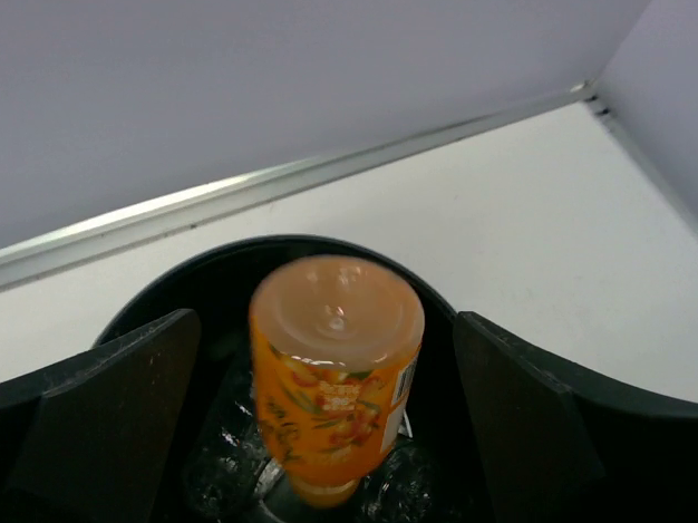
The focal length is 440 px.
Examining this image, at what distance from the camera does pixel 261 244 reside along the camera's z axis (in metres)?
0.252

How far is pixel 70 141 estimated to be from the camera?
419 mm

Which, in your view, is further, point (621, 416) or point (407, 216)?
point (407, 216)

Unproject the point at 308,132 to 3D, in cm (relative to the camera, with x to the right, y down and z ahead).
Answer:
(-5.1, -16.1, 54.6)

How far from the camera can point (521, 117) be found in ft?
2.127

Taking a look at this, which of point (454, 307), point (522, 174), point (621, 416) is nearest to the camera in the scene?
point (621, 416)

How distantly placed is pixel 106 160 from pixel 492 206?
1.513 ft

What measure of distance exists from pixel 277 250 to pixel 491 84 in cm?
48.3

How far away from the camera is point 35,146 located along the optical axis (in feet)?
1.339

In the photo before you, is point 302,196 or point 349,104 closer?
point 349,104

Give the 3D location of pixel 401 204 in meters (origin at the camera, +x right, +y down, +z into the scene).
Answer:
(0.069, -0.074, 0.570)

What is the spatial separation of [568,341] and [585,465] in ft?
1.581

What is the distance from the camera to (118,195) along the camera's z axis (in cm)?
51.3

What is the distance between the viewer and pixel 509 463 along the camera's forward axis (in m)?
0.101

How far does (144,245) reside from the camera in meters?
0.531

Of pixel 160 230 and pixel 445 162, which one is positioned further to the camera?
pixel 445 162

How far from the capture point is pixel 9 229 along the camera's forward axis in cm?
48.6

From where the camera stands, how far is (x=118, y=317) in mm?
229

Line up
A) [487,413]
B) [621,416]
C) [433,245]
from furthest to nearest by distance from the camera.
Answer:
[433,245], [487,413], [621,416]

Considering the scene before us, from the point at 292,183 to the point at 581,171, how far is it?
15.61 inches

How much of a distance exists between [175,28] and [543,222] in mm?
469

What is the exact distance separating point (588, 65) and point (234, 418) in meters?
0.682

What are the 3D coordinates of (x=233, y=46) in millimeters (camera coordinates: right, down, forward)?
(-107, -199, 402)
